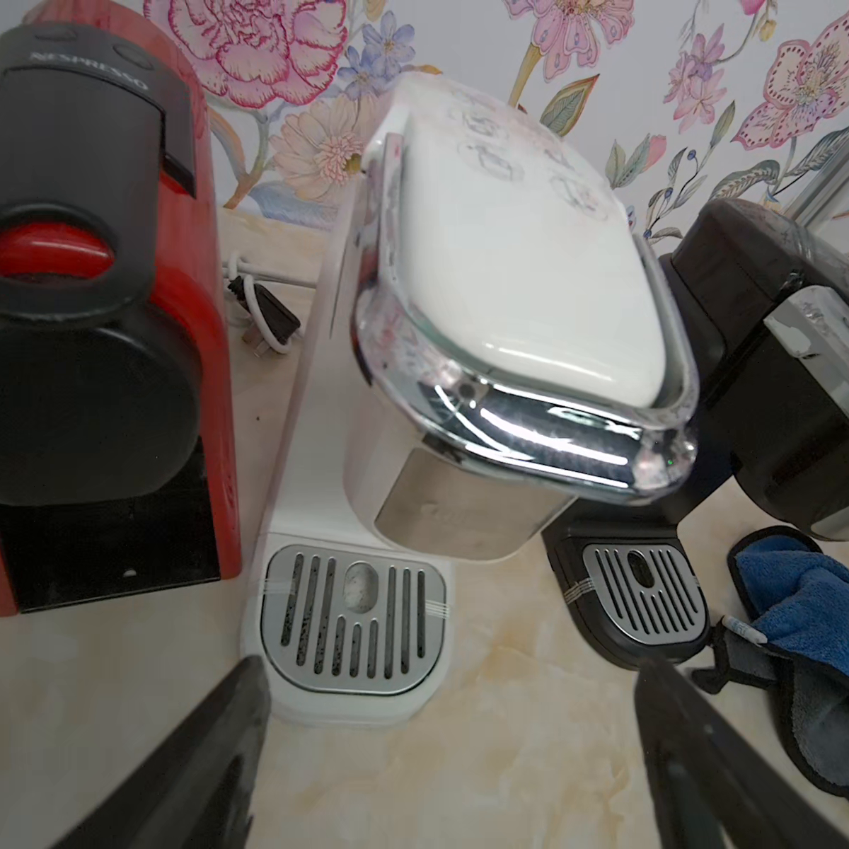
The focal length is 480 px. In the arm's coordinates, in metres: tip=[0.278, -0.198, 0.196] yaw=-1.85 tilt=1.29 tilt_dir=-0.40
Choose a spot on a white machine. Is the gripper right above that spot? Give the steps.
White machine: pixel (497, 387)
Spot straight below the gripper: (300, 821)
Offset right in the image: about -0.007 m, after correcting for the viewing angle (in raw pixels, the point is right of the landing spot)
Offset up in the image: about 0.042 m
Image right, in the arm's axes = (cos(yaw), sin(yaw)) = (cos(-1.85), sin(-1.85)) = (-0.276, -0.961)
Image up, in the arm's axes = (-sin(yaw), cos(yaw)) = (0.961, -0.276)
Move = offset right * image right + offset up * image up = -0.007 * (-0.276, -0.961) + 0.042 * (0.961, -0.276) = (0.042, -0.005) m
New position = tip + move = (0.278, -0.198) + (0.042, -0.005) = (0.320, -0.203) m
Distance to move = sqrt(0.042^2 + (-0.005)^2) = 0.042 m
Lined up (within 0.02 m)? 0.042 >= 0.02, so no
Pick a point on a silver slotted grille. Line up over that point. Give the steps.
Silver slotted grille: pixel (351, 620)
Spot straight below the gripper: (300, 821)
Offset right in the image: about 0.006 m
Offset up in the image: about 0.079 m
Image right, in the arm's axes = (cos(yaw), sin(yaw)) = (cos(-1.85), sin(-1.85)) = (-0.276, -0.961)
Image up, in the arm's axes = (-sin(yaw), cos(yaw)) = (0.961, -0.276)
Move = offset right * image right + offset up * image up = 0.006 * (-0.276, -0.961) + 0.079 * (0.961, -0.276) = (0.074, -0.028) m
New position = tip + move = (0.278, -0.198) + (0.074, -0.028) = (0.352, -0.226) m
Distance to move = sqrt(0.074^2 + (-0.028)^2) = 0.079 m
Lined up already (within 0.02 m)? 0.079 >= 0.02, so no
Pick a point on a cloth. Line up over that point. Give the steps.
Cloth: pixel (832, 664)
Spot straight below the gripper: (300, 821)
Offset right in the image: about 0.328 m
Offset up in the image: about 0.085 m
Image right, in the arm's axes = (cos(yaw), sin(yaw)) = (cos(-1.85), sin(-1.85)) = (-0.276, -0.961)
Image up, in the arm's axes = (-sin(yaw), cos(yaw)) = (0.961, -0.276)
Move = offset right * image right + offset up * image up = 0.328 * (-0.276, -0.961) + 0.085 * (0.961, -0.276) = (-0.009, -0.339) m
New position = tip + move = (0.278, -0.198) + (-0.009, -0.339) = (0.269, -0.537) m
Distance to move = sqrt((-0.009)^2 + (-0.339)^2) = 0.339 m
Lined up already (within 0.02 m)? 0.339 >= 0.02, so no
